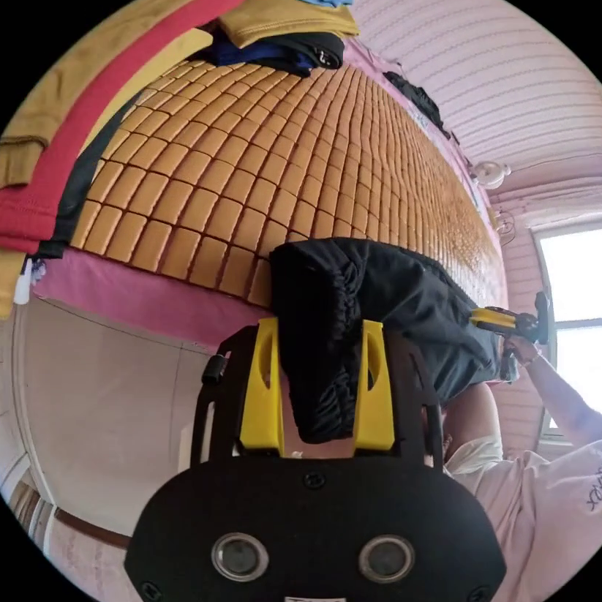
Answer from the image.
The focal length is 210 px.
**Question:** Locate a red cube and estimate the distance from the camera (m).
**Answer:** can't see any red cube

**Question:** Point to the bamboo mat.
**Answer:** column 260, row 179

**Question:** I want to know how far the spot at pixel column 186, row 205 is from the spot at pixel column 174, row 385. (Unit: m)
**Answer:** roughly 0.768 m

